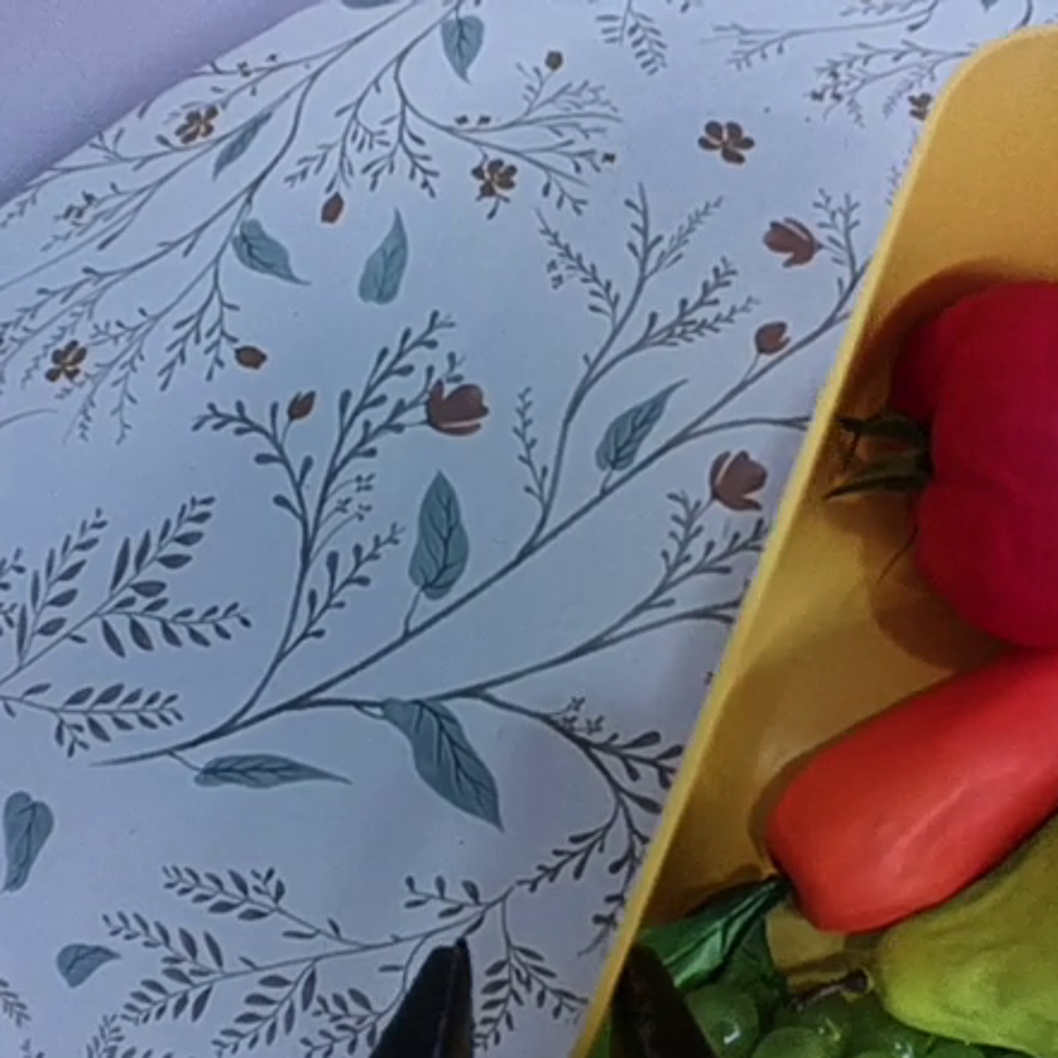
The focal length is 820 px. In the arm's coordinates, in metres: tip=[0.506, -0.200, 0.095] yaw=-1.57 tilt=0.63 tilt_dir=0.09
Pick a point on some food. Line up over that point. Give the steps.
Food: at (891, 816)
Where the gripper would land: (569, 857)
Gap right in the picture ≈ 0.064 m
Gap up in the picture ≈ 0.012 m
Picture right, in the arm's axes = (cos(yaw), sin(yaw)) = (cos(-1.57), sin(-1.57)) = (0.001, -1.000)
Picture up, in the arm's axes = (-sin(yaw), cos(yaw)) = (1.000, 0.001)
Move = gap right · picture right + gap up · picture up = 0.064 · (0.001, -1.000) + 0.012 · (1.000, 0.001) = (0.012, -0.064) m
Goal = tip + move = (0.506, -0.200) + (0.012, -0.064) = (0.518, -0.264) m
Length of the move = √(0.012² + (-0.064)²) = 0.065 m
Lined up to begin with (within 0.02 m)? 0.065 ≥ 0.02, so no
